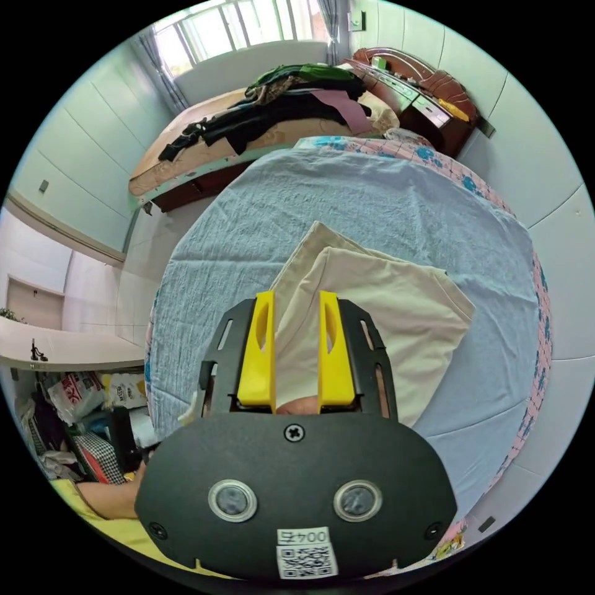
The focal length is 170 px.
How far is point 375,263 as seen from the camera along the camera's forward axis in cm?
23.5

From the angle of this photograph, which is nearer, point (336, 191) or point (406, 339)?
point (406, 339)

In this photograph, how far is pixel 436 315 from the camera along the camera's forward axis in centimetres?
21.5

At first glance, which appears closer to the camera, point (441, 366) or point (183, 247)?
point (441, 366)

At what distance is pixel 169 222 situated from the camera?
4.280ft

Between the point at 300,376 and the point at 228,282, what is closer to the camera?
the point at 300,376

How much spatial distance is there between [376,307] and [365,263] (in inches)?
2.57

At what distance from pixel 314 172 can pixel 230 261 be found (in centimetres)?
23.4

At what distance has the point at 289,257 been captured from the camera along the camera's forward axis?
0.856 feet

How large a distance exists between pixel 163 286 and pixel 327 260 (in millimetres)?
308

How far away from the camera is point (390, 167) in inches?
10.18

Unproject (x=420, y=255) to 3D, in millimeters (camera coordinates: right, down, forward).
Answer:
(204, -79, 243)

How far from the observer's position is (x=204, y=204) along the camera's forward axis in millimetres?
1273

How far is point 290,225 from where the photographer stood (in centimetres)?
27.1

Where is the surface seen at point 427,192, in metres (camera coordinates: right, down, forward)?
(0.268, -0.228, 0.255)

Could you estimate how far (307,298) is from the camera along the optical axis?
0.233 m

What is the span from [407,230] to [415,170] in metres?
0.160

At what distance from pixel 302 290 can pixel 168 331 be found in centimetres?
25.6

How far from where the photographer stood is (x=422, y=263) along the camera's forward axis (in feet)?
0.788

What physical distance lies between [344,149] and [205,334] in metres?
0.461

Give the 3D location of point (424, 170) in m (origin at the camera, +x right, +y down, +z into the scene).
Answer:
(0.268, -0.282, 0.245)
